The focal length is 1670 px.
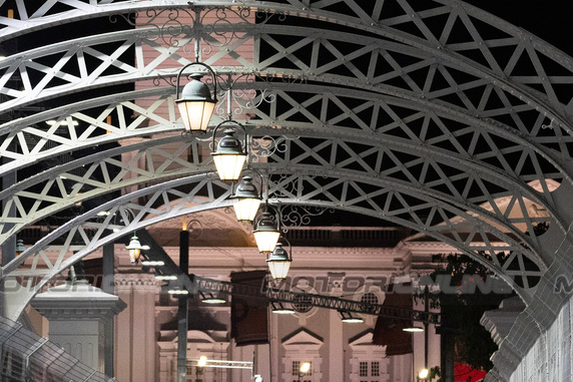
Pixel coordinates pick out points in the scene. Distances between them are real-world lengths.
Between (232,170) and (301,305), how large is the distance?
50398 mm

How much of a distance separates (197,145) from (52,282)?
47.4 ft

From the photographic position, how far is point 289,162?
40366mm

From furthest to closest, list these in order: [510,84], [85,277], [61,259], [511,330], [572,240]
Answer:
[85,277] → [61,259] → [510,84] → [511,330] → [572,240]

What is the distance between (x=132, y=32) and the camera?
100ft

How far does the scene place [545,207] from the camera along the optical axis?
126 feet

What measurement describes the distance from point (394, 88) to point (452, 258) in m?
31.8

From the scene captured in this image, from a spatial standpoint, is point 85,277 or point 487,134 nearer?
point 487,134

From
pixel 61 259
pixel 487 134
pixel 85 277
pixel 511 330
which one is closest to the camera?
pixel 511 330

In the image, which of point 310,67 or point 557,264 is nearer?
point 557,264

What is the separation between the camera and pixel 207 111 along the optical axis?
55.7 feet

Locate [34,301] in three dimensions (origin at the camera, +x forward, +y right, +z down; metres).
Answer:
(51.51, -7.81, 3.41)

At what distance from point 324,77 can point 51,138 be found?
25.7 feet

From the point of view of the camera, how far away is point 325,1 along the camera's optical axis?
95.2 feet

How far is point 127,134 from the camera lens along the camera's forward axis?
36920 mm

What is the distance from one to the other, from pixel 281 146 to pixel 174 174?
3.95 m

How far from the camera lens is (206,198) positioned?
55803 mm

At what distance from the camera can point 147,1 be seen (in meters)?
28.9

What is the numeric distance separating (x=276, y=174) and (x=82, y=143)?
12823 mm

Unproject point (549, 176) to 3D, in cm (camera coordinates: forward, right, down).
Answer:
(4524, 707, -37)

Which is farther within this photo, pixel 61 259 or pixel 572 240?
pixel 61 259

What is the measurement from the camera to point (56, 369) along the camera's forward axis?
2616 cm

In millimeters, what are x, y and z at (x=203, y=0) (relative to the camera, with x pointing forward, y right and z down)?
(29232, -1438, -3301)
